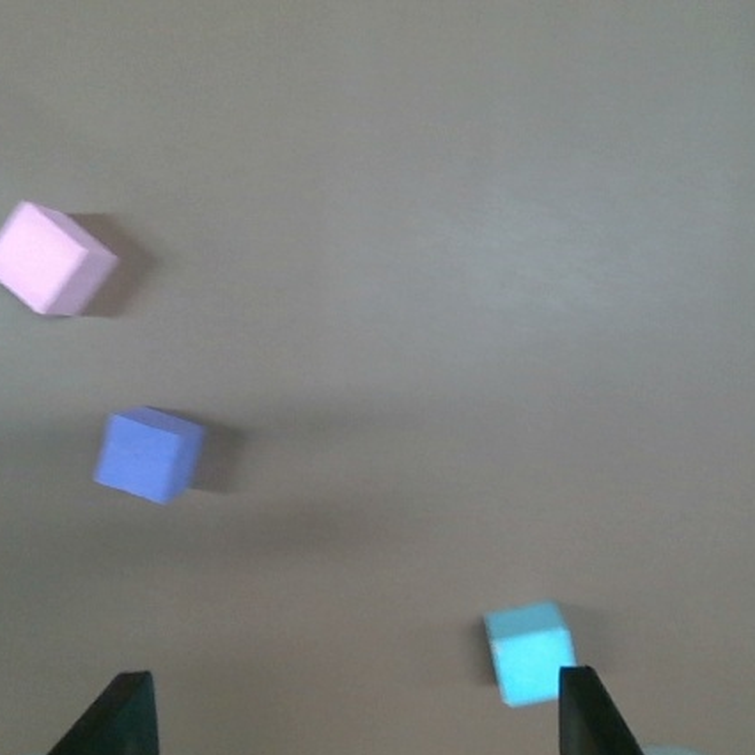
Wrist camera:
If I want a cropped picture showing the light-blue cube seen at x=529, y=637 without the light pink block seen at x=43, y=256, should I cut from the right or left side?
left
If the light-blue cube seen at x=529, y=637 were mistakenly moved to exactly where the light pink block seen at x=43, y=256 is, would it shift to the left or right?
left
